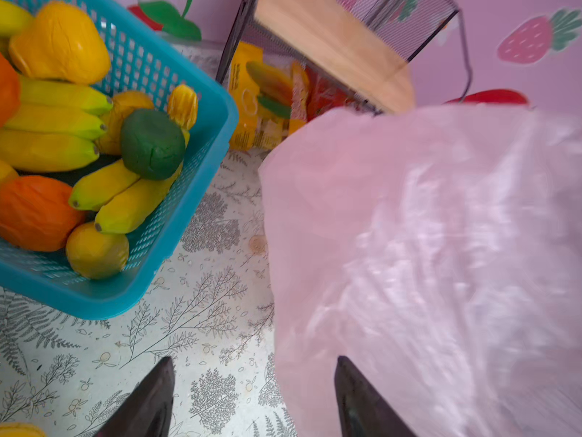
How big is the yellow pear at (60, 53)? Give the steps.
True span: about 8.0 cm
Edge pixels: (35, 78), (93, 23)
Span in pixels = sqrt((93 - 35)^2 + (78 - 23)^2) = 80 px
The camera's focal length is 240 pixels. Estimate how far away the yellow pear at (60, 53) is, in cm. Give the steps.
Depth = focal length * true span / span in pixels = 240 * 8.0 / 80 = 24.0 cm
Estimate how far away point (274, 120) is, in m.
0.362
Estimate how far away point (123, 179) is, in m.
0.263
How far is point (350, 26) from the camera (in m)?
0.367
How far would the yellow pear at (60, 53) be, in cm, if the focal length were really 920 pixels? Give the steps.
Depth = focal length * true span / span in pixels = 920 * 8.0 / 80 = 92.0 cm
